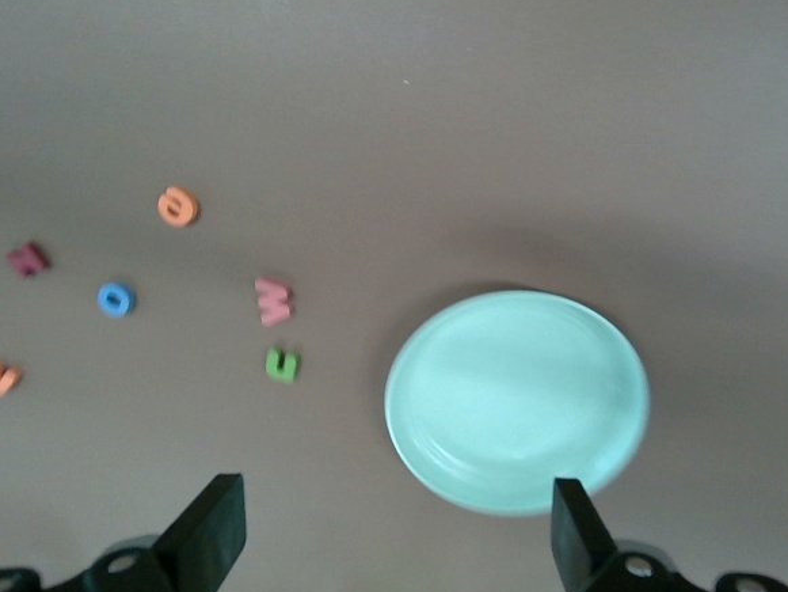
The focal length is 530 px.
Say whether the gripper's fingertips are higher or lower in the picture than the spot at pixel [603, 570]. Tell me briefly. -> The gripper's fingertips are higher in the picture.
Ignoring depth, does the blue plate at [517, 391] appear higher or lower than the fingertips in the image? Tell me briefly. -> The blue plate at [517, 391] is higher in the image.
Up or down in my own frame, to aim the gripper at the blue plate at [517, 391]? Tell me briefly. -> Shift down.
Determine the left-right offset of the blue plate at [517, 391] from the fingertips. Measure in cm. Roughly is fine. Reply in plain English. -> 8 centimeters to the right to line up with the blue plate.
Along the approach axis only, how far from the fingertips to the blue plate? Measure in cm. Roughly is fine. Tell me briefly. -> Approximately 25 centimeters.
